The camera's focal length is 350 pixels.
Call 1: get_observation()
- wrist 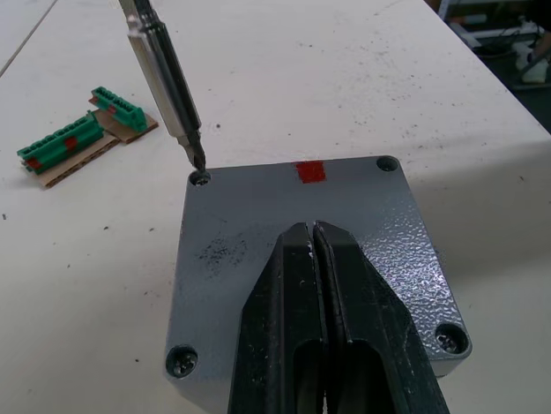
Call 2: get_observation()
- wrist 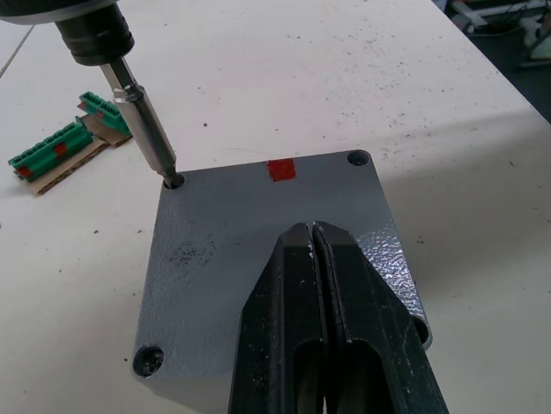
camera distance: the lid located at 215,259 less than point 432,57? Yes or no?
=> yes
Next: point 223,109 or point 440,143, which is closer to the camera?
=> That would be point 440,143.
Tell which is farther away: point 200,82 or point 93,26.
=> I think point 200,82.
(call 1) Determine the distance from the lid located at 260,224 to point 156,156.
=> Just about 5.2 inches.
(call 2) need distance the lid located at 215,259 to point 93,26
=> They're about 2.7 inches apart.
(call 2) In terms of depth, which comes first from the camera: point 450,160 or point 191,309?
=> It looks like point 191,309 is nearer.
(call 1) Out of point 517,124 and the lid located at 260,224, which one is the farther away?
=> Looks like point 517,124.
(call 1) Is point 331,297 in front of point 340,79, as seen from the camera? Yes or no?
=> yes
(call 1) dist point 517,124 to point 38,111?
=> ~13.1 inches
